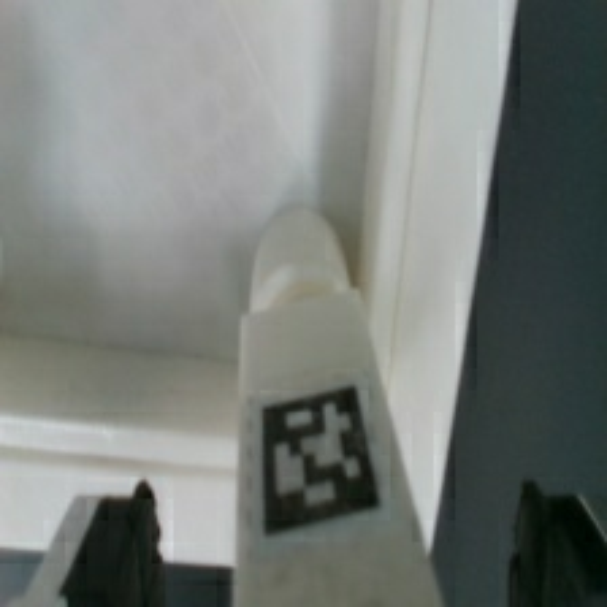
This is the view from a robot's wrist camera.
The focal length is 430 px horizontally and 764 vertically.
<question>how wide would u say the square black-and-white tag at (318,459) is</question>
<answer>0.8 inches</answer>
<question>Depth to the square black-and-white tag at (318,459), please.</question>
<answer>3.3 inches</answer>
